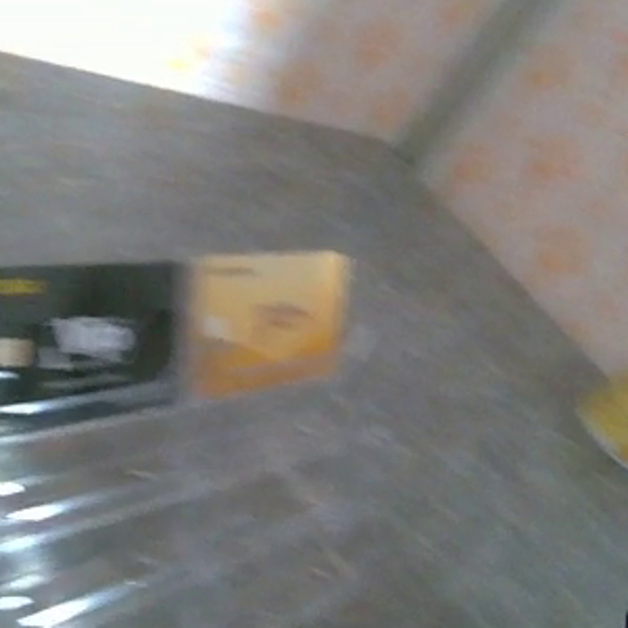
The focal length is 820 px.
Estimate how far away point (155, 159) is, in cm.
60.4
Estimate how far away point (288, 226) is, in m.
0.631
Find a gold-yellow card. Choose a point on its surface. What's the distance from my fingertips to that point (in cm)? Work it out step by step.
Where the fingertips would meet: at (219, 606), depth: about 9.4 cm
Gold-yellow card: at (268, 309), depth: about 33.7 cm
Ahead = object depth - fingertip depth = 33.7 - 9.4 = 24.3 cm
Right of the fingertips: about 2.3 cm
Down from the fingertips: about -3.2 cm
Distance = sqrt(ahead^2 + right^2 + down^2) = sqrt(24.3^2 + 2.3^2 + (-3.2)^2) = 24.6 cm
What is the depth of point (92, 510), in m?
0.342
